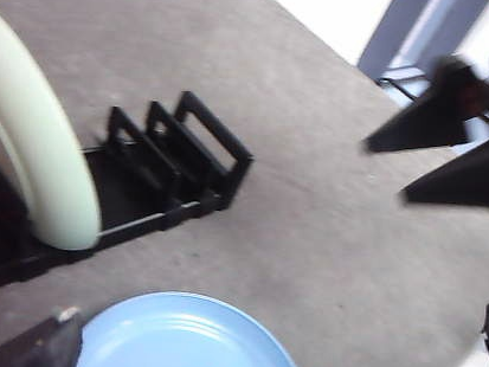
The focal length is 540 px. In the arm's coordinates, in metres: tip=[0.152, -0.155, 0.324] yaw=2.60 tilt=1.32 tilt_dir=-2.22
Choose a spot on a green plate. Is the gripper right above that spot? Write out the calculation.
Green plate: at (21, 121)
Where the gripper would land: below the image
Offset right in the image ≈ -0.127 m
Offset up in the image ≈ 0.212 m
Image right, in the arm's axes = (cos(yaw), sin(yaw)) = (cos(2.60), sin(2.60)) = (-0.857, 0.516)
Image up, in the arm's axes = (-sin(yaw), cos(yaw)) = (-0.516, -0.857)
Move = offset right · image right + offset up · image up = -0.127 · (-0.857, 0.516) + 0.212 · (-0.516, -0.857) = (-0.001, -0.247) m
New position = tip + move = (0.152, -0.155) + (-0.001, -0.247) = (0.151, -0.402) m
Distance to move = √((-0.001)² + (-0.247)²) = 0.247 m
Lined up (within 0.02 m)? 0.247 ≥ 0.02, so no
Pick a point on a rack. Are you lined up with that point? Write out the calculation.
Rack: at (163, 161)
Where the gripper would land: below the image
Offset right in the image ≈ -0.041 m
Offset up in the image ≈ 0.356 m
Image right, in the arm's axes = (cos(yaw), sin(yaw)) = (cos(2.60), sin(2.60)) = (-0.857, 0.516)
Image up, in the arm's axes = (-sin(yaw), cos(yaw)) = (-0.516, -0.857)
Move = offset right · image right + offset up · image up = -0.041 · (-0.857, 0.516) + 0.356 · (-0.516, -0.857) = (-0.149, -0.326) m
New position = tip + move = (0.152, -0.155) + (-0.149, -0.326) = (0.003, -0.481) m
Distance to move = √((-0.149)² + (-0.326)²) = 0.358 m
Lined up (within 0.02 m)? 0.358 ≥ 0.02, so no
